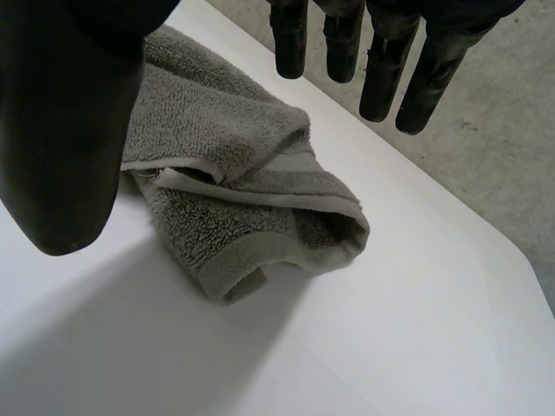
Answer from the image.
**Question:** What is the direct line distance between pixel <448, 109> and pixel <148, 241>?
1: 58.9 centimeters 2: 32.3 centimeters
**Answer:** 1

**Question:** Which one is farther, camera-wise: pixel <88, 256> or pixel <296, 198>?
1: pixel <88, 256> 2: pixel <296, 198>
**Answer:** 2

**Question:** Does pixel <148, 241> appear closer to the camera than pixel <169, 382> in this picture?
1: No 2: Yes
**Answer:** 1

**Question:** Depth-wise, pixel <450, 372> or pixel <436, 258>: which comes first?
1: pixel <450, 372> 2: pixel <436, 258>
**Answer:** 1

**Question:** Pixel <448, 109>: more than 28 centimeters from the lens or not?
1: No 2: Yes
**Answer:** 2

